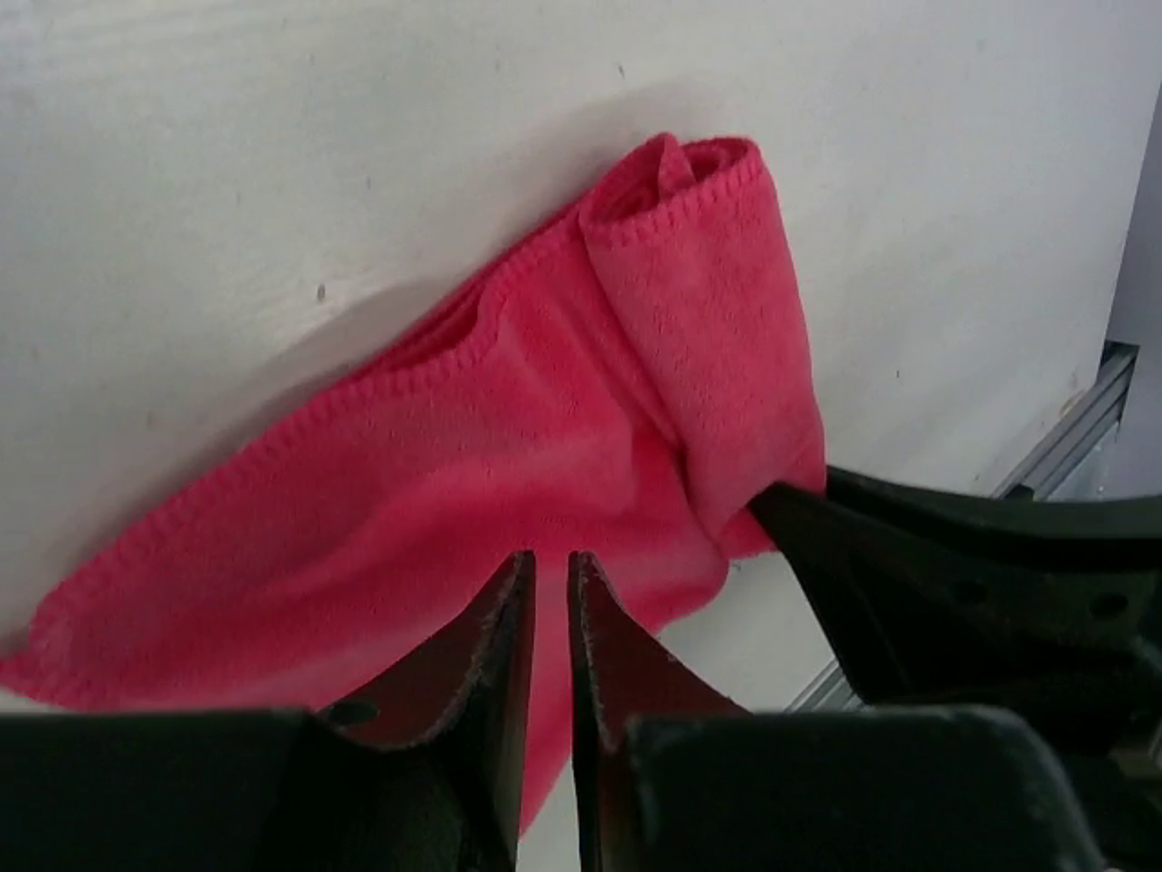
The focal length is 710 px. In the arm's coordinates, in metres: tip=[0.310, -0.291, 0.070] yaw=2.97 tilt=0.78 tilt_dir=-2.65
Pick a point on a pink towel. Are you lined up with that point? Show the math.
Pink towel: pixel (603, 395)
Spot straight below the gripper: (447, 481)
Gap right in the image ≈ 0.050 m
Gap up in the image ≈ 0.014 m
Image right, in the arm's axes = (cos(yaw), sin(yaw)) = (cos(2.97), sin(2.97)) = (-0.985, 0.171)
Image up, in the arm's axes = (-sin(yaw), cos(yaw)) = (-0.171, -0.985)
Move = gap right × image right + gap up × image up = 0.050 × (-0.985, 0.171) + 0.014 × (-0.171, -0.985) = (-0.052, -0.005) m
Target = tip + move = (0.310, -0.291) + (-0.052, -0.005) = (0.258, -0.296) m
Distance to move = √((-0.052)² + (-0.005)²) = 0.052 m
Lined up (within 0.02 m)? 0.052 ≥ 0.02, so no
